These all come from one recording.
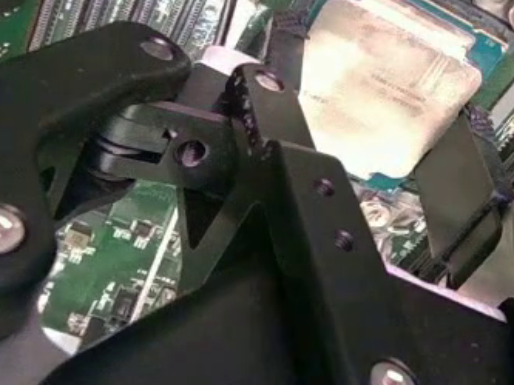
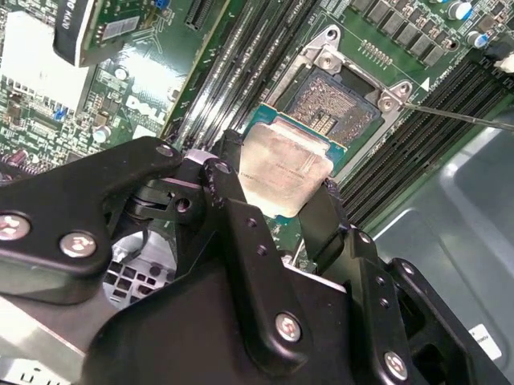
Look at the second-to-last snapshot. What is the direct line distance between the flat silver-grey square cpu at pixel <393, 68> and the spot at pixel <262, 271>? 3.0 inches
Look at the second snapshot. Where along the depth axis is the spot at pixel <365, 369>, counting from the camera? 2.6 inches
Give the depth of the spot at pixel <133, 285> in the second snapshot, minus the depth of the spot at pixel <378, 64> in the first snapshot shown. 5.9 inches
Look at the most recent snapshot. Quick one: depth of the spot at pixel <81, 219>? 2.5 inches
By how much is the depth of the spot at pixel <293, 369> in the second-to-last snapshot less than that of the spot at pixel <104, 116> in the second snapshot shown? 5.3 inches
